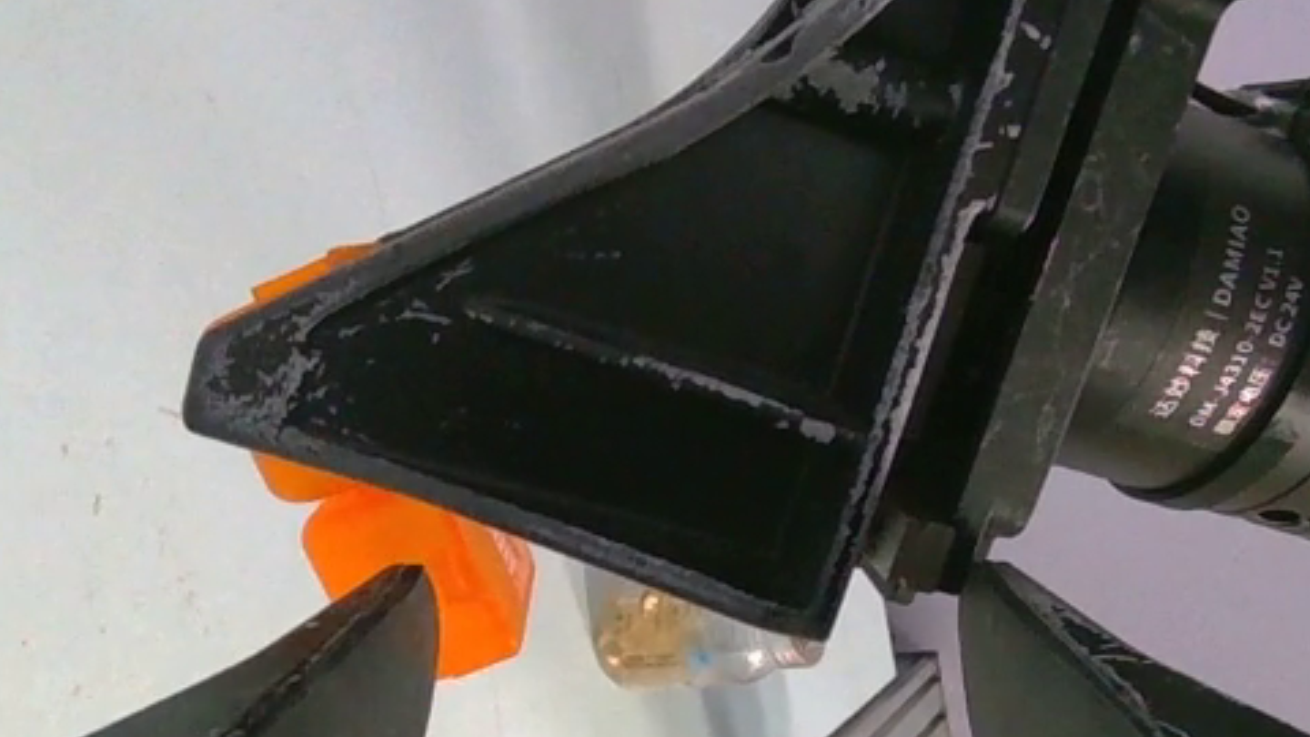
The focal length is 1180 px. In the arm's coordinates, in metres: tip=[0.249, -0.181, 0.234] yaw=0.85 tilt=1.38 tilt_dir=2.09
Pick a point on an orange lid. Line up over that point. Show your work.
Orange lid: at (375, 530)
Spot straight below the gripper: (507, 607)
Gap right in the picture: about -0.016 m
Gap up in the picture: about 0.008 m
Picture right, in the arm's axes = (cos(yaw), sin(yaw)) = (cos(0.85), sin(0.85)) = (0.660, 0.751)
Picture up, in the arm's axes = (-sin(yaw), cos(yaw)) = (-0.751, 0.660)
Move = gap right * picture right + gap up * picture up = -0.016 * (0.660, 0.751) + 0.008 * (-0.751, 0.660) = (-0.017, -0.007) m
New position = tip + move = (0.249, -0.181) + (-0.017, -0.007) = (0.232, -0.188) m
Distance to move = sqrt((-0.017)^2 + (-0.007)^2) = 0.018 m
Already lined up (within 0.02 m)? 0.018 < 0.02, so yes
